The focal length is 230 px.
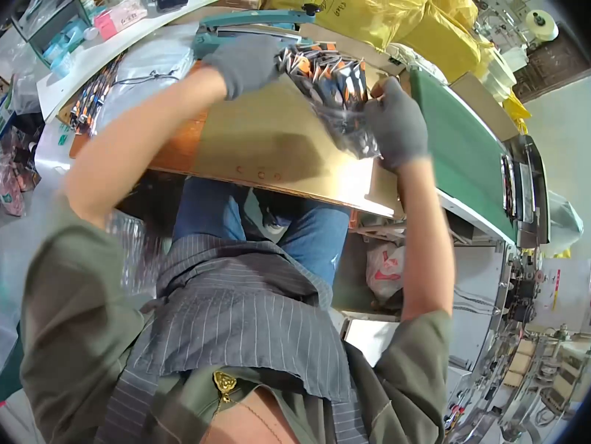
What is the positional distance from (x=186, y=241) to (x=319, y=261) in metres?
0.298

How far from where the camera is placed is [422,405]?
139 millimetres

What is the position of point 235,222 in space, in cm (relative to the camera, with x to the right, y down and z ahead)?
(-13.9, 0.1, 51.1)

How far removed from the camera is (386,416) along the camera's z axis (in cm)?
13.5

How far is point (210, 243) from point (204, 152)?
0.642 feet

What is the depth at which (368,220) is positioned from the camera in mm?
969

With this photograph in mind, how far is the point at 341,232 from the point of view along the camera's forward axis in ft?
1.783

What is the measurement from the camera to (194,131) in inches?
17.27

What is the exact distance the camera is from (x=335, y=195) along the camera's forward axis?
520 mm

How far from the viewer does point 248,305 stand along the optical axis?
209 millimetres

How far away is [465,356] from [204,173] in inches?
65.47

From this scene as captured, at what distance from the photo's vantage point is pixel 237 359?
14.1 centimetres

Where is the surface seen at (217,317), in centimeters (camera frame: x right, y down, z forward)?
(-7.1, 8.8, 18.6)

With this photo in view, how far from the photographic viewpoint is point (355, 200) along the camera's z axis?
1.697ft

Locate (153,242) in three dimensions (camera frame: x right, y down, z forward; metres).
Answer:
(-0.509, 0.073, 0.692)
